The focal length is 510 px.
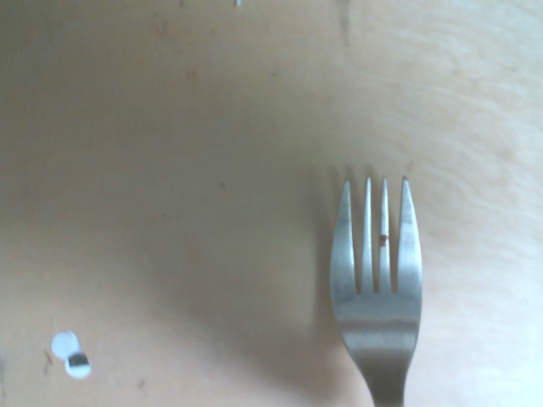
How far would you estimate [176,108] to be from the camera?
16.2 centimetres

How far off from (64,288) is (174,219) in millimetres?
41

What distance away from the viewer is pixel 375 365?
0.140 m

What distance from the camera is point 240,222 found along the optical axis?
0.162 meters

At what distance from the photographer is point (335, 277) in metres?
0.152

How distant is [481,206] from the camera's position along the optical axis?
0.159 metres

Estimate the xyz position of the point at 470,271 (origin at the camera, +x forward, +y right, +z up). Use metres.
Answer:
(0.160, 0.061, -0.022)

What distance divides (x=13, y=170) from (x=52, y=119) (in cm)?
2.0

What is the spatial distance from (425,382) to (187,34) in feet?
0.431

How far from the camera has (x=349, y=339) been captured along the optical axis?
14.4 cm

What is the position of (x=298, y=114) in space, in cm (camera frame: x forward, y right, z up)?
(16.0, 0.8, 2.7)

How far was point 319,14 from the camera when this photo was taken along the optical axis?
159 millimetres

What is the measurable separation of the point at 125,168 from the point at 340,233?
70 mm

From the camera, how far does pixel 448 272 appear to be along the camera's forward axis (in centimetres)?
16.0

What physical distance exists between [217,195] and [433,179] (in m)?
0.067

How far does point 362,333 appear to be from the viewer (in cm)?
14.4

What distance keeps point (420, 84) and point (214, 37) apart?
6.5 centimetres

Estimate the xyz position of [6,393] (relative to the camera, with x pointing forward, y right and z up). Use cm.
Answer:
(16.5, -8.5, -6.2)
